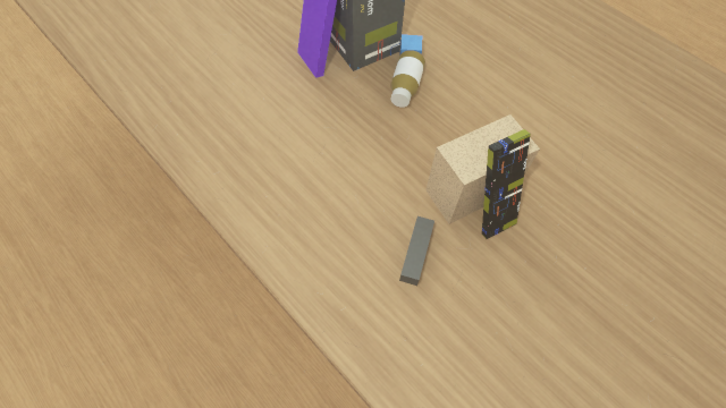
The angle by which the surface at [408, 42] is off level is 0°.
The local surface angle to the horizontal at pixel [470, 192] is 90°.
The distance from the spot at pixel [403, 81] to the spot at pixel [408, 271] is 0.310 metres.
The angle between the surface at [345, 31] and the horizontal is 90°.
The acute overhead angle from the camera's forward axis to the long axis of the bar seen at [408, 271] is 16°.
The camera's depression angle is 61°.
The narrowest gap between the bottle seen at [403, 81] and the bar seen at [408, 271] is 0.202 metres.
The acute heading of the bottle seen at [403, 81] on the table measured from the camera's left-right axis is 75°.
